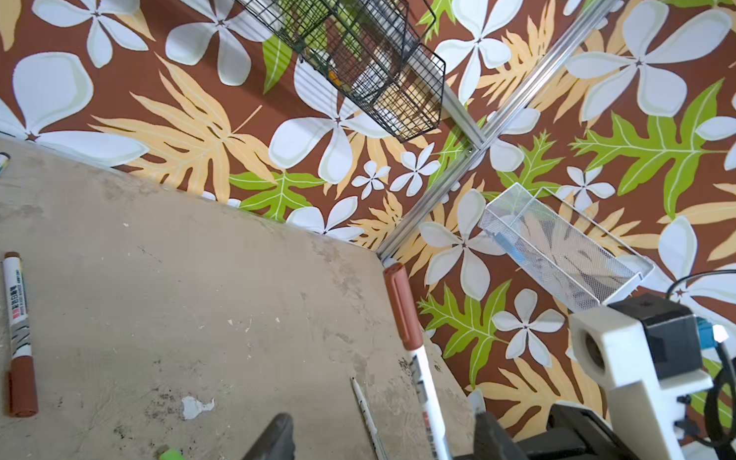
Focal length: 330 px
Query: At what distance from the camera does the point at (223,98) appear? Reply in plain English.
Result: 51.3 centimeters from the camera.
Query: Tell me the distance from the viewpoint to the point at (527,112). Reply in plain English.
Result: Approximately 80.7 centimeters.
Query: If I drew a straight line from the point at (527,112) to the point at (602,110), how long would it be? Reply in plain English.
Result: approx 15.8 centimeters
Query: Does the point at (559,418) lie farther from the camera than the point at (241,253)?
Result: nope
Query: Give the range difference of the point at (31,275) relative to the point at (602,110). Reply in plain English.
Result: I'd say -39.1 centimeters.
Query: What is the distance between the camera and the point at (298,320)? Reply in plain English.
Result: Its depth is about 49.4 centimeters.
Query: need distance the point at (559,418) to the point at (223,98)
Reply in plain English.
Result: That's roughly 54.2 centimeters.
